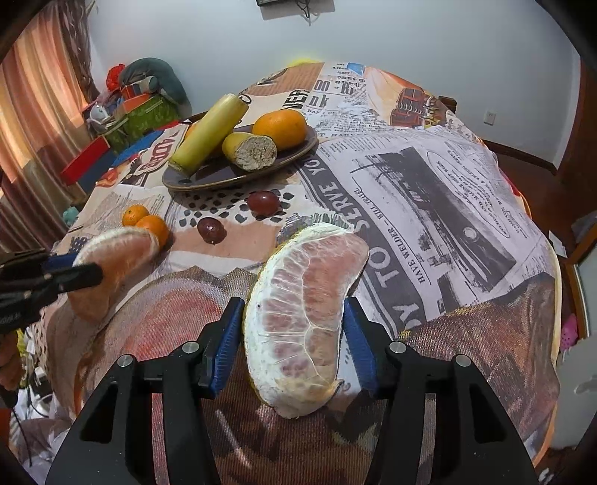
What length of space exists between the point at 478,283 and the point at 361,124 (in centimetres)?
26.8

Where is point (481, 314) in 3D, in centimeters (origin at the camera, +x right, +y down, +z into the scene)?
(13.0, 4.6, 11.4)

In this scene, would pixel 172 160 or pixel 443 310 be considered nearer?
pixel 443 310

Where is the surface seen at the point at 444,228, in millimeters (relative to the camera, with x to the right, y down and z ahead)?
(126, -16, 161)

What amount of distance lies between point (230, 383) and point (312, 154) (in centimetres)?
21.7

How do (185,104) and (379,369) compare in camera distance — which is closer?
(379,369)

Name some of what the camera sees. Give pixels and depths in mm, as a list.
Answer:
- grey plush toy [157,78]: 1071 mm
- newspaper-print cloth [429,209]: 169 mm

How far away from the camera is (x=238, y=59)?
3.541 feet

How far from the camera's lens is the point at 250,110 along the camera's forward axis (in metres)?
0.406

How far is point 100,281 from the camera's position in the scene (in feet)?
0.429

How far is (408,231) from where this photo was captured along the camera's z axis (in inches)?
5.95

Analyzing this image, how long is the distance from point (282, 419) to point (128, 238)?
0.168 meters

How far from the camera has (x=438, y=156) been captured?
213 mm

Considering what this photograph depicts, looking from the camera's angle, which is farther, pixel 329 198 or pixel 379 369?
pixel 329 198

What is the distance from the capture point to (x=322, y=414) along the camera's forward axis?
8.8 cm

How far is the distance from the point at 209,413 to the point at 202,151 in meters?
0.237

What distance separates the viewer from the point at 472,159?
206 mm

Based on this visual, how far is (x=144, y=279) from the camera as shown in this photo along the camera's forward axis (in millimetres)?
166
